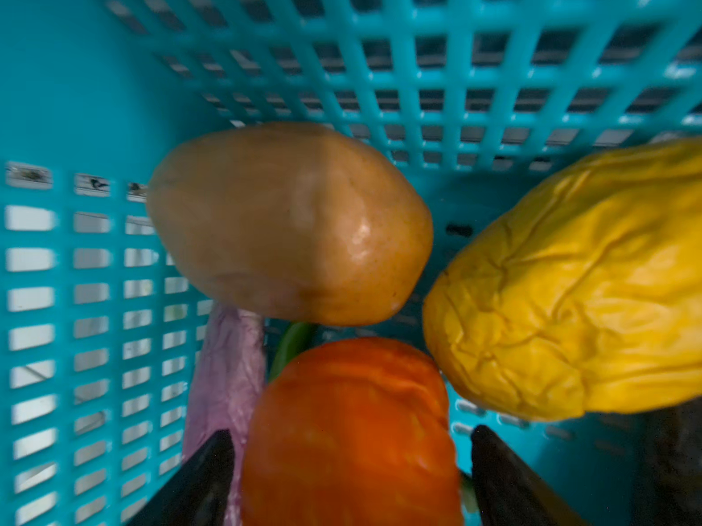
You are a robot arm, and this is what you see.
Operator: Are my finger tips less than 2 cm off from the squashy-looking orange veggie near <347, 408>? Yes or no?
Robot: no
